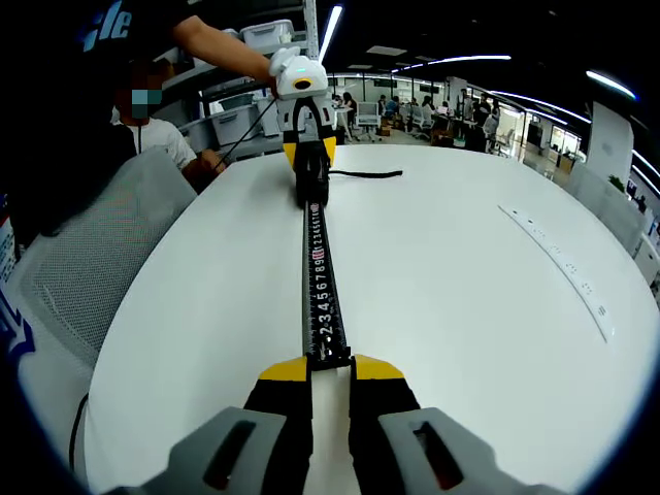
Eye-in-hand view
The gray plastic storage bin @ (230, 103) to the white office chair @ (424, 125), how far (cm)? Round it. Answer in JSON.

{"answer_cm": 452}

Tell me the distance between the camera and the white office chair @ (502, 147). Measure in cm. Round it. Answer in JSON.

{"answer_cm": 370}

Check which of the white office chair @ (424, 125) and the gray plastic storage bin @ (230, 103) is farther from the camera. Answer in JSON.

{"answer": "white office chair"}

